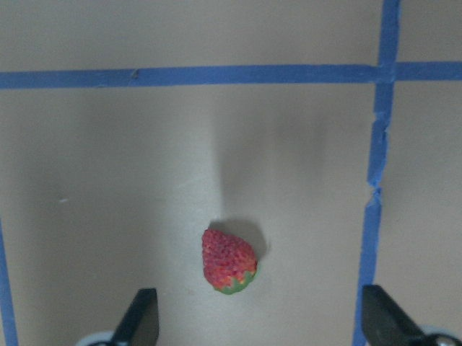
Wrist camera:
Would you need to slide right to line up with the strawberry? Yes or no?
no
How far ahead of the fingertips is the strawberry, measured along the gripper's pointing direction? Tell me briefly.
That'd be 0.026 m.
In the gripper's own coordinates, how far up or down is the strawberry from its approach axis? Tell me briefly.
Move 0.010 m up.
